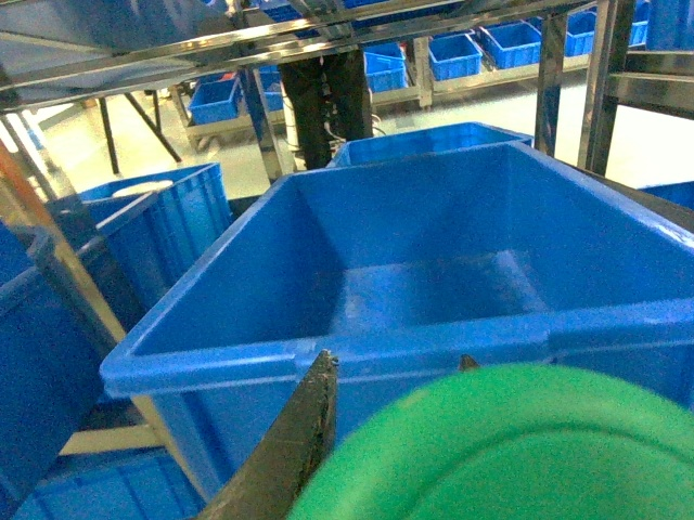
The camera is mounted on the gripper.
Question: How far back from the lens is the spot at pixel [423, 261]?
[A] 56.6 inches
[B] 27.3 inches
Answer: B

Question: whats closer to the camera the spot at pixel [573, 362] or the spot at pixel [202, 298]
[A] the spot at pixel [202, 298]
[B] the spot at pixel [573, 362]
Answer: B

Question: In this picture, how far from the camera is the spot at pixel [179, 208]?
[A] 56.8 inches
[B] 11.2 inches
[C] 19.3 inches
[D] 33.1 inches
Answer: D

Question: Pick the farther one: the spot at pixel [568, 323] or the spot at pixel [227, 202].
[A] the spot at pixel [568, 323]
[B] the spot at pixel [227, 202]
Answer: B

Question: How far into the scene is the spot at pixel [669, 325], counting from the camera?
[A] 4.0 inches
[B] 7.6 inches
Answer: B

